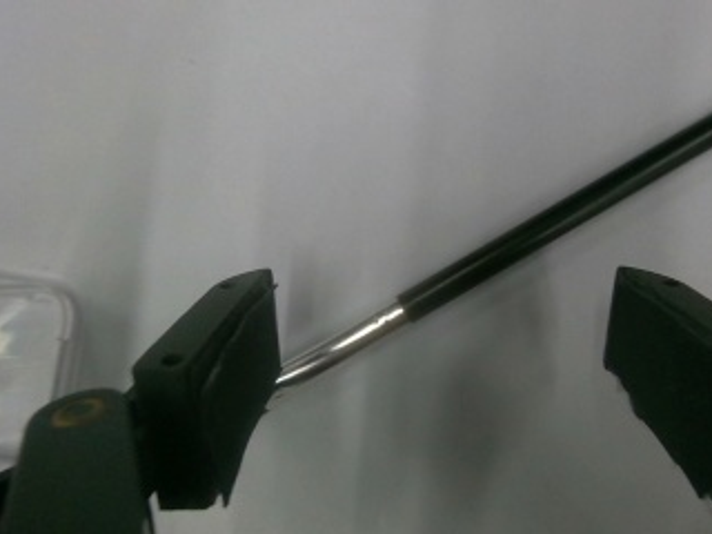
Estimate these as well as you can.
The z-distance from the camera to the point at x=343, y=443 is 11.8 centimeters.
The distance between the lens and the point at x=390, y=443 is 11.7 centimeters.
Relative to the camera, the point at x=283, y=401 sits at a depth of 11.9 centimeters.
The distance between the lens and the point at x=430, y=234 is 11.7 centimeters.
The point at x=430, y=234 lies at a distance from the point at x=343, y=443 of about 5.5 centimeters.
